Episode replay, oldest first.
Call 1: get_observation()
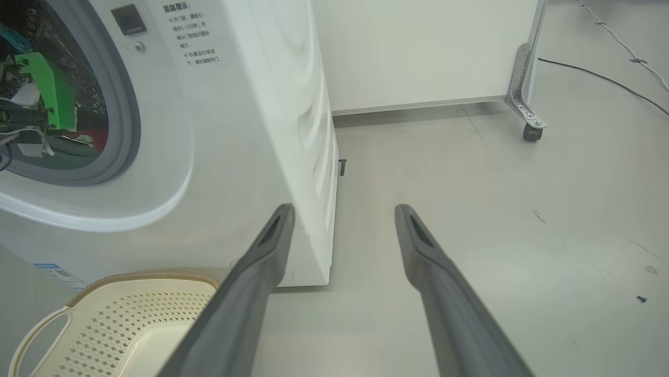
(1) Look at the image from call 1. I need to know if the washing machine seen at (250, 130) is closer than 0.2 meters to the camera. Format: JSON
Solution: {"estimate": false}
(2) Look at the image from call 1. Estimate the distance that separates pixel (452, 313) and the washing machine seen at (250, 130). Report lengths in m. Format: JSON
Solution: {"estimate_m": 0.252}
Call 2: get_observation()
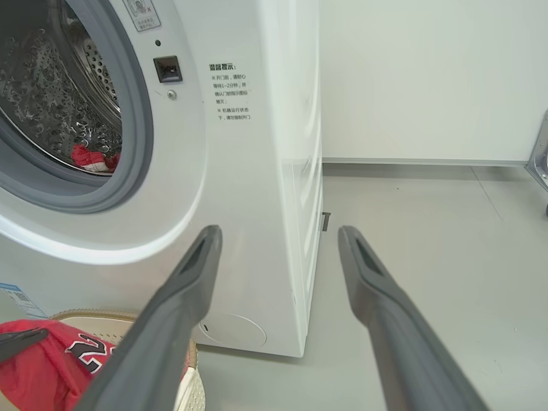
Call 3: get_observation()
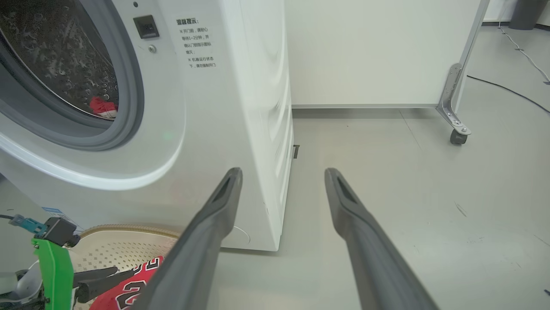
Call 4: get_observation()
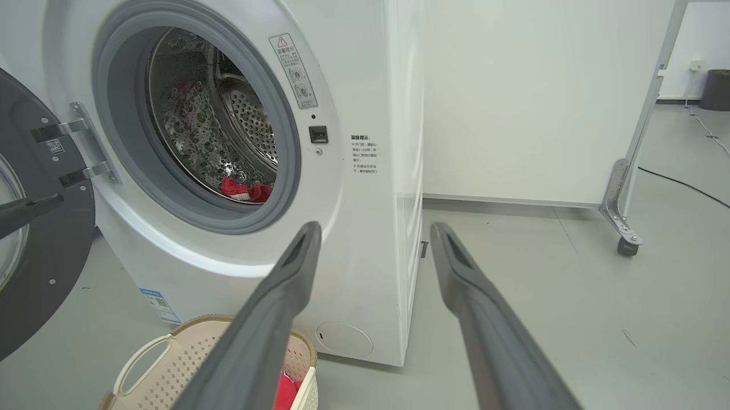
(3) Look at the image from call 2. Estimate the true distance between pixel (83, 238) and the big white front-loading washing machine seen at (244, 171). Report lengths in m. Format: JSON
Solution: {"estimate_m": 0.295}
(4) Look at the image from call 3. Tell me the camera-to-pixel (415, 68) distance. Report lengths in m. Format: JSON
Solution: {"estimate_m": 0.734}
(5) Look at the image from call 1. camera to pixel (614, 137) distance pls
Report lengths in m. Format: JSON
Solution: {"estimate_m": 0.718}
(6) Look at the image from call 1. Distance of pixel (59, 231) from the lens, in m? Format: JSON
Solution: {"estimate_m": 0.398}
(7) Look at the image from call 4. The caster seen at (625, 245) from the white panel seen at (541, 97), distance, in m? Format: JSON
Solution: {"estimate_m": 0.478}
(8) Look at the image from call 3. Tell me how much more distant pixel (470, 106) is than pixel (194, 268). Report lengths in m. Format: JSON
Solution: {"estimate_m": 0.858}
